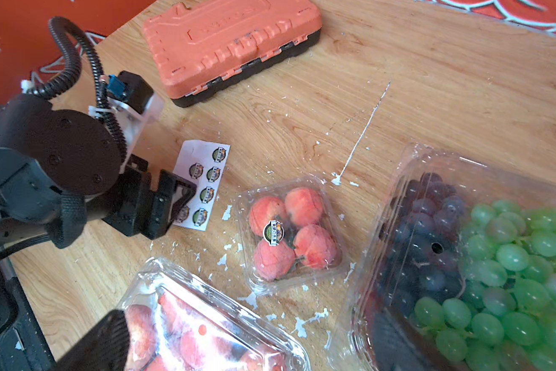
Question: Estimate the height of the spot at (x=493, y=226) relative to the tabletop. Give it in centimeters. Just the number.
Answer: 7.9

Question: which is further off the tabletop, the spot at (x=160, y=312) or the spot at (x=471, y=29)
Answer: spot at (x=160, y=312)

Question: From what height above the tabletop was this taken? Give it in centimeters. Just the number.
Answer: 32.2

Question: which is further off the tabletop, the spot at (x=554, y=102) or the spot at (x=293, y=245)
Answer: spot at (x=293, y=245)

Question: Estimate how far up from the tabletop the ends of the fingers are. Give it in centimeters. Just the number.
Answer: 21.6

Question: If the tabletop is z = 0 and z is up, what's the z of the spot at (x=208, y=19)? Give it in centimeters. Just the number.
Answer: 5.8

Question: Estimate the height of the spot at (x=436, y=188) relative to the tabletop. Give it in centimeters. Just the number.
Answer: 6.4

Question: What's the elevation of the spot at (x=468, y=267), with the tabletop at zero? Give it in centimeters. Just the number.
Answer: 6.2

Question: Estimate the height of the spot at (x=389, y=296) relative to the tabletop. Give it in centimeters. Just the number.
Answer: 5.6

